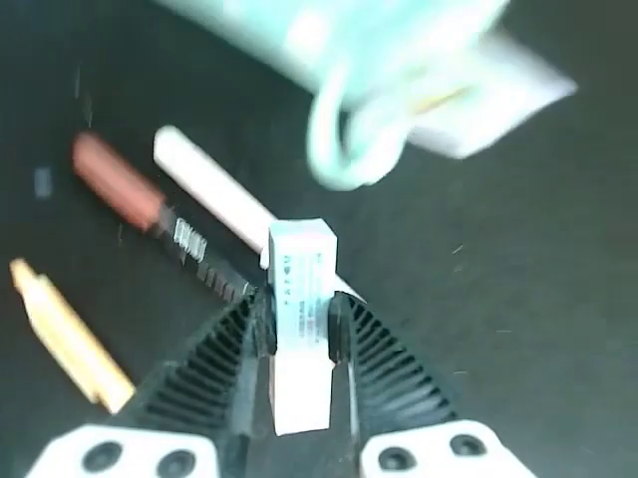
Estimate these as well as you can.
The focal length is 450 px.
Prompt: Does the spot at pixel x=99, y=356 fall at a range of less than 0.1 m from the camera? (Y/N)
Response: N

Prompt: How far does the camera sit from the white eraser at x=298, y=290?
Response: 0.127 m

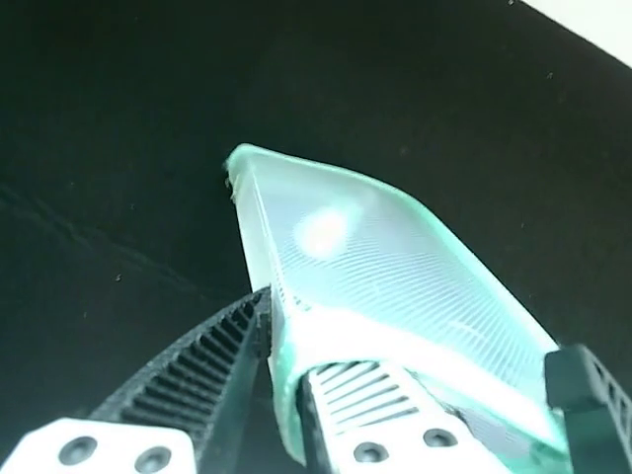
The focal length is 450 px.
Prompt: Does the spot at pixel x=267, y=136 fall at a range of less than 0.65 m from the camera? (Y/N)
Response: Y

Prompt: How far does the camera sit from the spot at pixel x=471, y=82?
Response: 0.307 m

